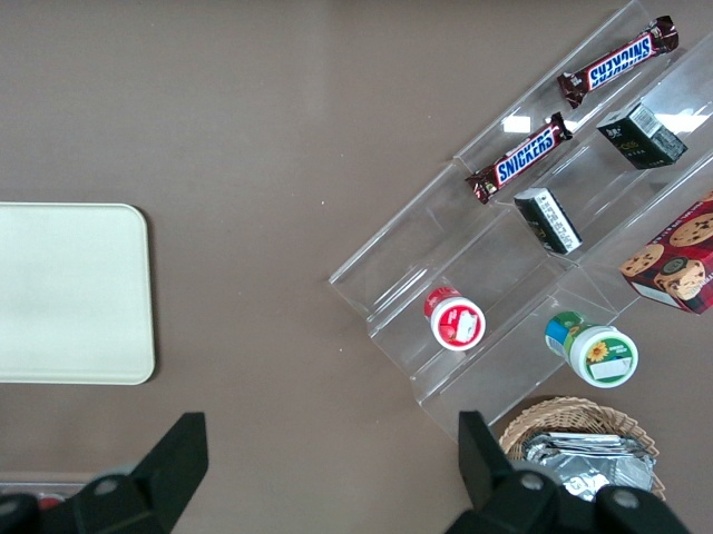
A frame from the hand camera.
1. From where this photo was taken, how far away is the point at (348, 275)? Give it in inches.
23.7 in
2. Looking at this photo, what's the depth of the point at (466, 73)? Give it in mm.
565 mm
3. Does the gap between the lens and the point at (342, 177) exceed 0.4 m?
yes
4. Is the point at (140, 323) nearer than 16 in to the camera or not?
no
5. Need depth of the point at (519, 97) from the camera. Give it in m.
0.565 m
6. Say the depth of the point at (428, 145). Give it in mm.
579 mm
